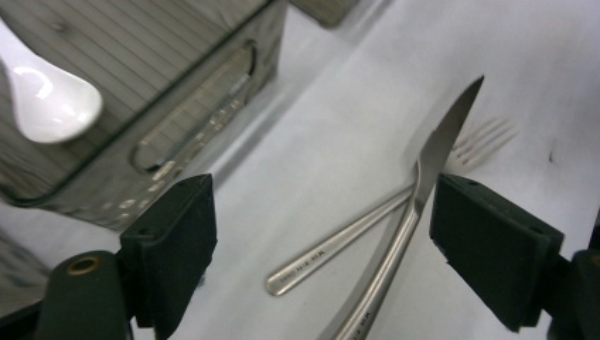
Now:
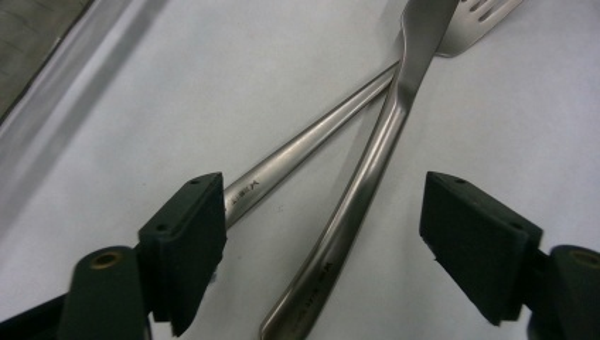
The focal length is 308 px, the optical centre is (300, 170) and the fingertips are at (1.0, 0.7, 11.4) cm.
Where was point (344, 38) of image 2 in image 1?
[380, 164]
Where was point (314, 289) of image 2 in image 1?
[358, 331]
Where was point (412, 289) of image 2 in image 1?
out of view
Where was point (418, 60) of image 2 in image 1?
[427, 182]
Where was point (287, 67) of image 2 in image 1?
[344, 178]
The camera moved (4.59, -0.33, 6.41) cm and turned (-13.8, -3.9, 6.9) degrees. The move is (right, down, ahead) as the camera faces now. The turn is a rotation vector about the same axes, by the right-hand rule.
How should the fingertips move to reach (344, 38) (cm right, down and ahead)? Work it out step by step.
Same point in image 1: (380, 164)
Lens distortion: small
Without the rotation = (380, 164) rotated by (13.8, 3.9, -6.9) degrees = (400, 75)
Parallax in x = 400 − 344 = 56 px
Pixels from centre = 400 − 300 = 100 px
Depth = (focal length × move right − pixels from centre × move ahead) ÷ parallax = (308 × 4.59 − 100 × 6.41) ÷ 56 = (1413.72 − 641) ÷ 56 = 772.72 ÷ 56 = 13.8 cm
Right of the camera = (x − centre x) × depth ÷ focal length = (344 − 300) × 13.8 ÷ 308 = 2.0 cm
Down from the camera = (y − centre y) × depth ÷ focal length = (38 − 170) × 13.8 ÷ 308 = -5.9 cm
From the fingertips = (right, down, depth) − fingertips = (2.0, -5.9, 13.8) − (1.0, 0.7, 11.4) = (1.0, -6.6, 2.4) cm
Between the fingers? no
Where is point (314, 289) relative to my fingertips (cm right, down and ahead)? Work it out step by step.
Same point in image 1: (358, 331)
Lens distortion: small
Without the rotation = (358, 331) rotated by (13.8, 3.9, -6.9) degrees = (388, 239)
Parallax in x = 388 − 314 = 74 px
Pixels from centre = 388 − 300 = 88 px
Depth = (focal length × move right − pixels from centre × move ahead) ÷ parallax = (308 × 4.59 − 88 × 6.41) ÷ 74 = (1413.72 − 564.08) ÷ 74 = 849.64 ÷ 74 = 11.5 cm
Right of the camera = (x − centre x) × depth ÷ focal length = (314 − 300) × 11.5 ÷ 308 = 0.5 cm
Down from the camera = (y − centre y) × depth ÷ focal length = (289 − 170) × 11.5 ÷ 308 = 4.4 cm
From the fingertips = (right, down, depth) − fingertips = (0.5, 4.4, 11.5) − (1.0, 0.7, 11.4) = (-0.5, 3.7, 0.1) cm
Between the fingers? no
